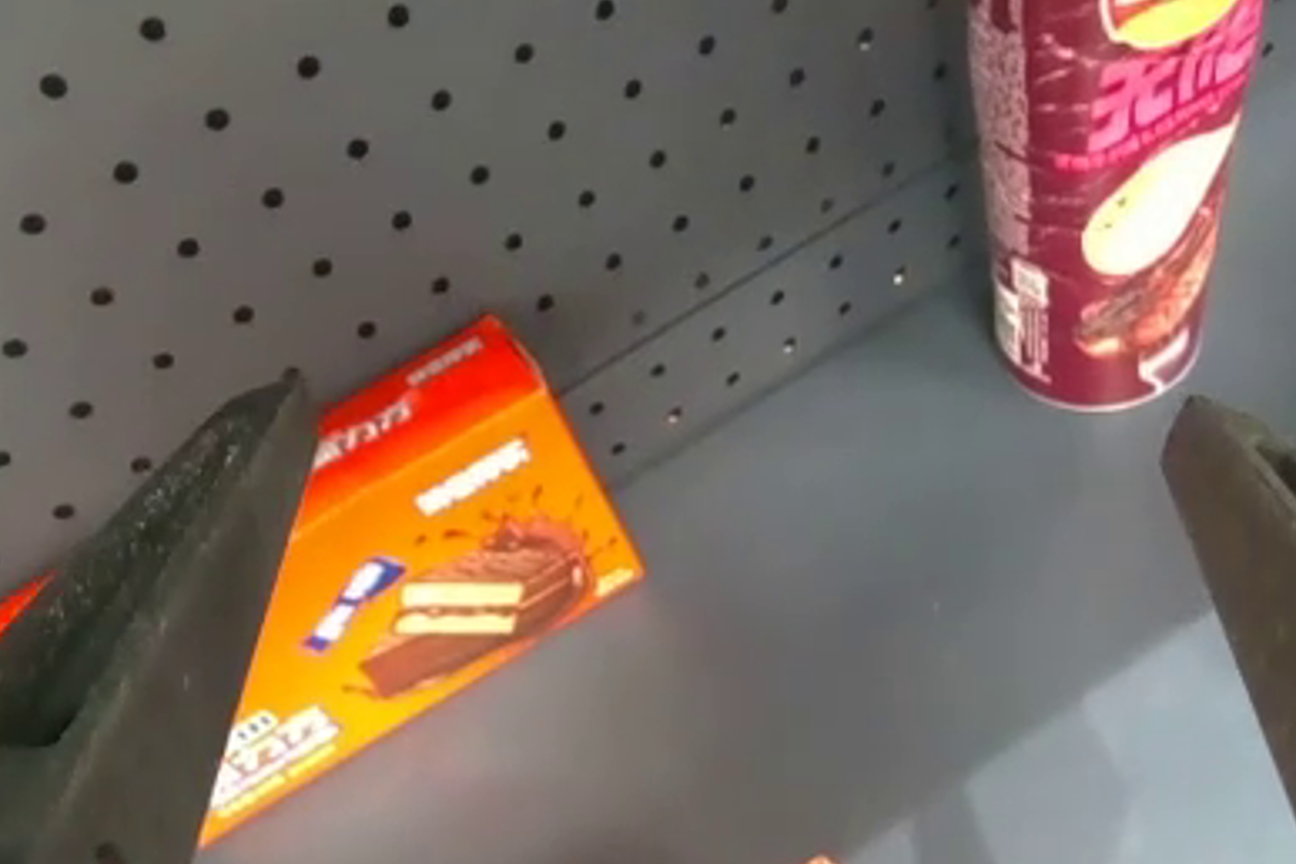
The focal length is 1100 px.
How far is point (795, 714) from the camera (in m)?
0.338
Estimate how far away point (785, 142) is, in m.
0.346
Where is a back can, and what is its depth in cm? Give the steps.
Position in the image: (1120, 145)
Opposite edges: (979, 142), (1234, 142)
Apparent size = 1234 - 979 = 255 px
Actual size: about 6.8 cm
Distance = focal length * actual size / apparent size = 1100 * 6.8 / 255 = 29.3 cm
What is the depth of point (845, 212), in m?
0.377
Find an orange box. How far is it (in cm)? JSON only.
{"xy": [420, 557], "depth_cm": 32.5}
